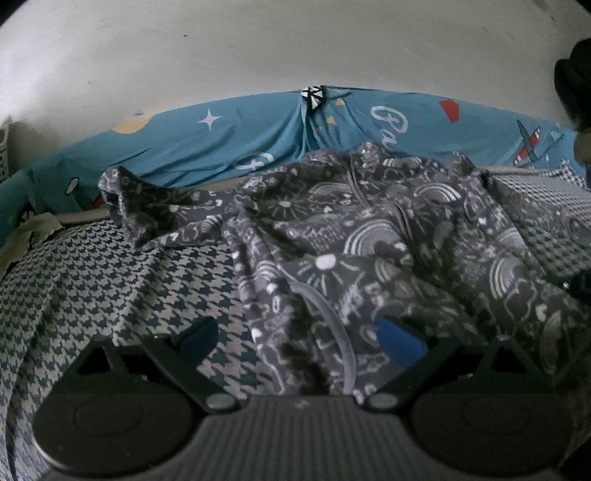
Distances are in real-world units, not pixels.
Q1. Now find how far pixel (206,108) is from pixel (351,184). Spell it out.
A1. thirty-two centimetres

Q2. Which would the camera see as farther away: the houndstooth bed cover at (110,281) or the white wall at (258,47)?
A2. the white wall

Q3. Tell me the distance from the camera to the dark grey garment at (369,236). Spell it out.
A3. twenty-six centimetres

Q4. Estimate the camera's range to pixel (320,114). Spell it out.
A4. forty-eight centimetres

Q5. Which one is farther, camera-wise: pixel (454,274) or the blue printed sheet at (258,137)?
A5. the blue printed sheet at (258,137)

